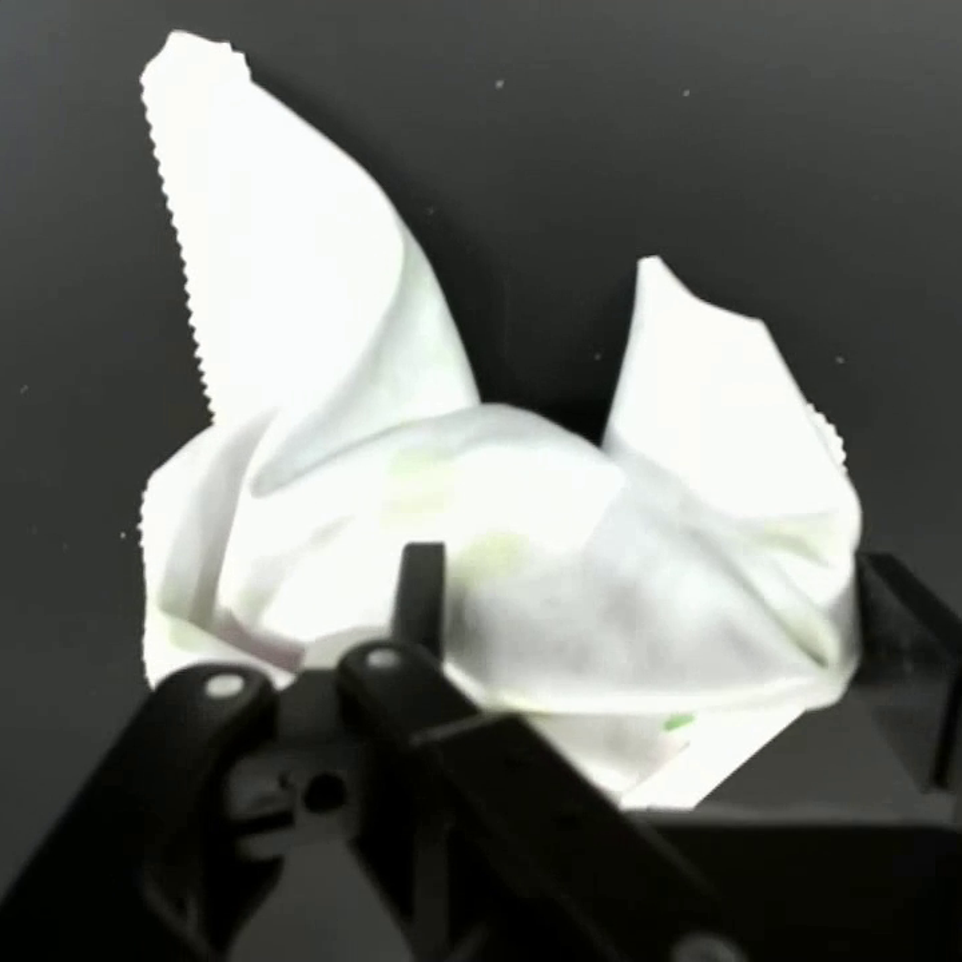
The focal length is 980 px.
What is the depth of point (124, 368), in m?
0.217
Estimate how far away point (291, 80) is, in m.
0.192
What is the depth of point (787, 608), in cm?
15.2
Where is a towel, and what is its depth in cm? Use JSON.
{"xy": [499, 496], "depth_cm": 16.1}
